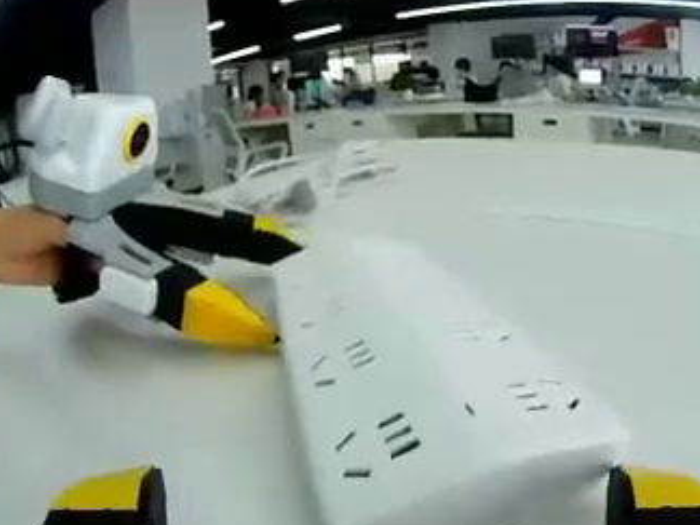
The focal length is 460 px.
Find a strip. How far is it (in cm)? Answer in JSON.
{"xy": [424, 409], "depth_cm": 13.8}
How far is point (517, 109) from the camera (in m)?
2.283
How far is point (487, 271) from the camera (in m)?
0.323
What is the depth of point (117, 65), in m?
3.860
